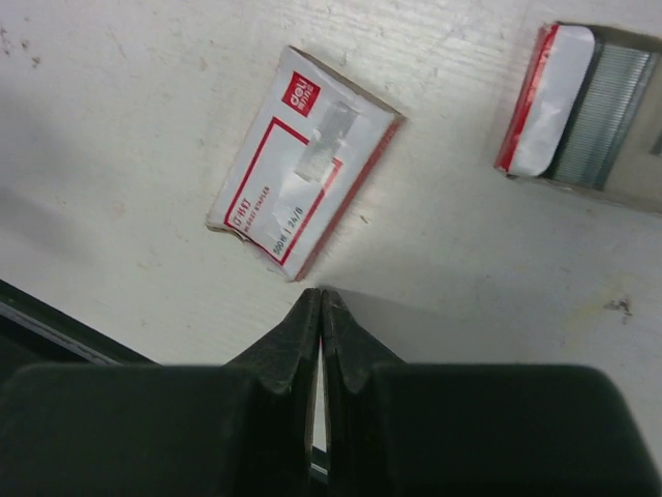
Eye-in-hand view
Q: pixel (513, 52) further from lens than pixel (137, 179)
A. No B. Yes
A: A
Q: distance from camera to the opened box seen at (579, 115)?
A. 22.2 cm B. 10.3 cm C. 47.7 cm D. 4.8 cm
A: B
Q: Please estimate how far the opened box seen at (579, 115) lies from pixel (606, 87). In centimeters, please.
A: 1.0 cm
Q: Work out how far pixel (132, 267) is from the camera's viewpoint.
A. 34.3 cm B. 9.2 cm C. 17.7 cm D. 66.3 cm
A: C
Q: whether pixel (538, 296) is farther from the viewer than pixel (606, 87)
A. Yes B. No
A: A
